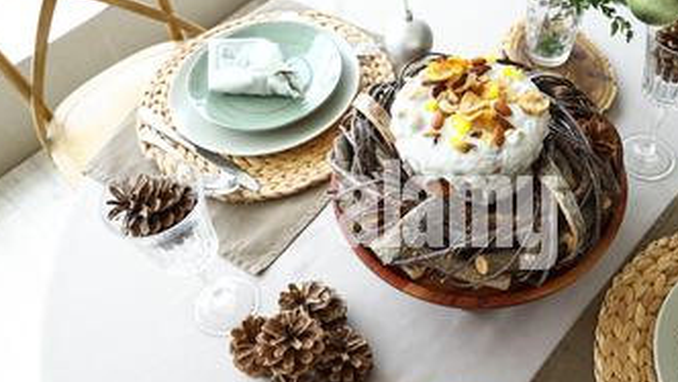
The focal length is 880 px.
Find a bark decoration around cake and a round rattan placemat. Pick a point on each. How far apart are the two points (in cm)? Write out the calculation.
Bark decoration around cake: at (476, 174), depth ≈ 86.2 cm
Round rattan placemat: at (274, 164), depth ≈ 107.5 cm
Offset in the image plane ≈ 24.0 cm
Depth offset = 107.5 - 86.2 = 21.3 cm
Total distance = √(offset in the image plane² + depth offset²) = √(24.0² + 21.3²) = 32.1 cm
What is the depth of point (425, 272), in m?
0.889
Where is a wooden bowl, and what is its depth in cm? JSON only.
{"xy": [497, 295], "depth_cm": 88.1}
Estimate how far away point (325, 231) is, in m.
1.033
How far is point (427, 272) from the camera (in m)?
0.889
